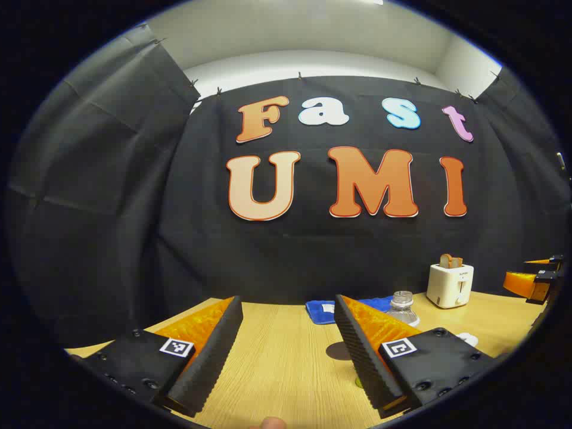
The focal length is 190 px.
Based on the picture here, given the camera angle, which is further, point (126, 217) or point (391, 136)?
point (391, 136)

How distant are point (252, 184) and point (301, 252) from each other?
36.2 cm

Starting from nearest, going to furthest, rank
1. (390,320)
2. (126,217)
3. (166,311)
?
(390,320) < (126,217) < (166,311)

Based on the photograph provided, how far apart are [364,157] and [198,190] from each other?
721mm

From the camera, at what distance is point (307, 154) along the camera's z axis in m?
0.74

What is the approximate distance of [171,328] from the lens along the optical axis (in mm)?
81

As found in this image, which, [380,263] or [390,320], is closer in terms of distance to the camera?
[390,320]

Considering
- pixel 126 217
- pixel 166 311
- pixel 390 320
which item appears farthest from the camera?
pixel 166 311

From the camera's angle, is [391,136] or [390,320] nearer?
[390,320]

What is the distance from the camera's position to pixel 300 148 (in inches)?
30.08

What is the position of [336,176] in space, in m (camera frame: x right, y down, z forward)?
(0.200, -0.172, 0.718)

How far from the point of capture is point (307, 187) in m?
0.72

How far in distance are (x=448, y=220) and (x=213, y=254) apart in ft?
3.42

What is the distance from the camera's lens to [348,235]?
69.2 cm

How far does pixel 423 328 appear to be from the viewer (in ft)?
1.10

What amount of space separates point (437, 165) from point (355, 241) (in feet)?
1.96

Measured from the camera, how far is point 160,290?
656 mm

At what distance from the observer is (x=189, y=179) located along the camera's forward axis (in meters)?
0.76

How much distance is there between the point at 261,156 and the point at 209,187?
10.51 inches

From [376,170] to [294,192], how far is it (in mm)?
359

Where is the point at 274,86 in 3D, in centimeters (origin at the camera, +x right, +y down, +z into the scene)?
(-7.0, -85.0, 87.2)

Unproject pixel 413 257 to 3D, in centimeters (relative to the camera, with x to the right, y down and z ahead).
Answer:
(52.8, 20.0, 64.1)

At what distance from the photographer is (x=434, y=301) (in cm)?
47.9
